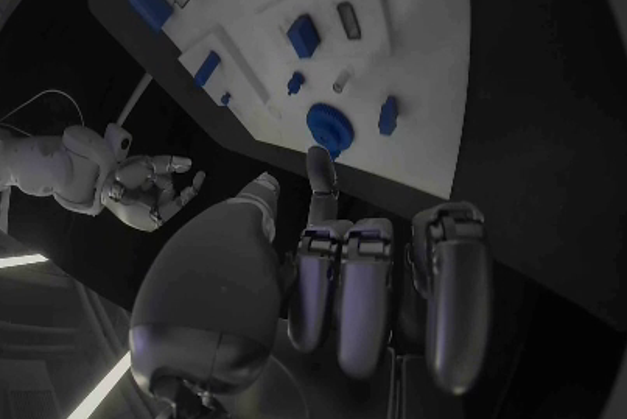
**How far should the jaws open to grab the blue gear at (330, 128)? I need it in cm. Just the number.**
6.0

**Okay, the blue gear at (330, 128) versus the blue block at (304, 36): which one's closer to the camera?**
blue block

